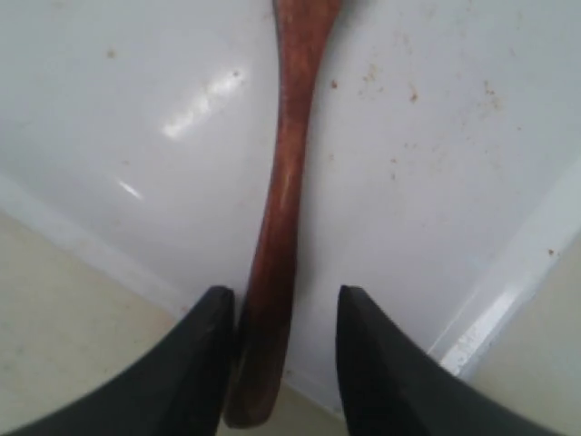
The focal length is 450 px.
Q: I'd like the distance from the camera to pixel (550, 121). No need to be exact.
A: 18 cm.
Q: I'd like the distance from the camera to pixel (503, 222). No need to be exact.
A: 18 cm.
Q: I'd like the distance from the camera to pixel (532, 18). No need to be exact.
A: 16 cm.
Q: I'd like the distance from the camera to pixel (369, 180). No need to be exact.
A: 14 cm.
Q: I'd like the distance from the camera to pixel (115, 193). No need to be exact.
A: 11 cm.
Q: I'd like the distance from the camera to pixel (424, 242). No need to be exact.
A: 16 cm.
